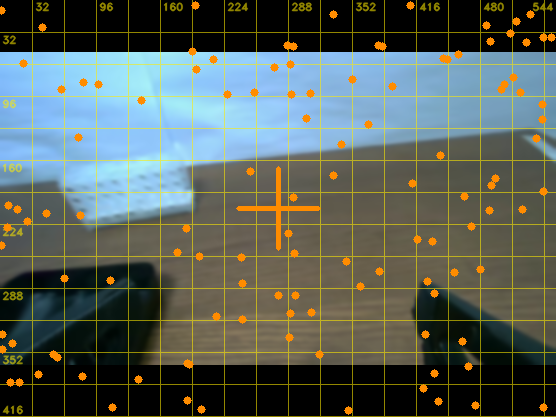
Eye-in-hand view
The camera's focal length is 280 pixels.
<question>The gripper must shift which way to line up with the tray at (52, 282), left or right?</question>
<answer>left</answer>
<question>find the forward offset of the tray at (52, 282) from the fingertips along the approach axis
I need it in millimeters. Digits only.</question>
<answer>149</answer>
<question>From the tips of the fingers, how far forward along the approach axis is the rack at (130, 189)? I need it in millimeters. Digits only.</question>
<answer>297</answer>
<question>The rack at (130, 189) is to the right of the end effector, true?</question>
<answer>Nope.</answer>
